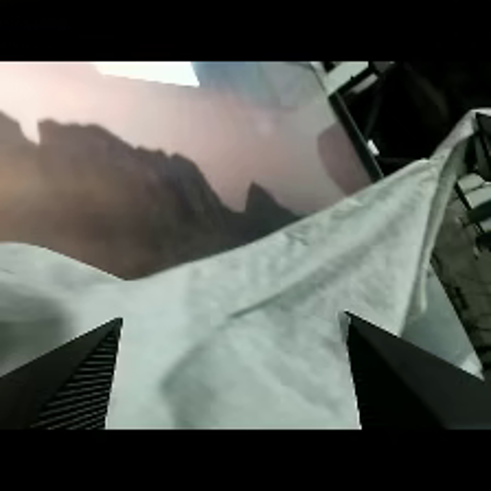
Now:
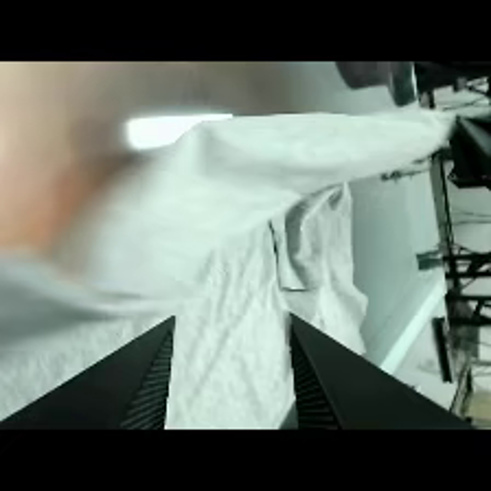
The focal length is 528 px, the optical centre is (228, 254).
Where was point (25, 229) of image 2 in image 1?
out of view
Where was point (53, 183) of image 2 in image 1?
out of view
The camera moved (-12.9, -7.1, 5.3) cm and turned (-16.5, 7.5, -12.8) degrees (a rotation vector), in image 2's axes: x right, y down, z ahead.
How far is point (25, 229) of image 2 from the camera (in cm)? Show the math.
Same point in image 1: out of view, so can't triangulate
Estimated depth ~ 29.2 cm
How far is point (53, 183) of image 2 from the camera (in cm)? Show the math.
Same point in image 1: out of view, so can't triangulate
Estimated depth ~ 31.0 cm
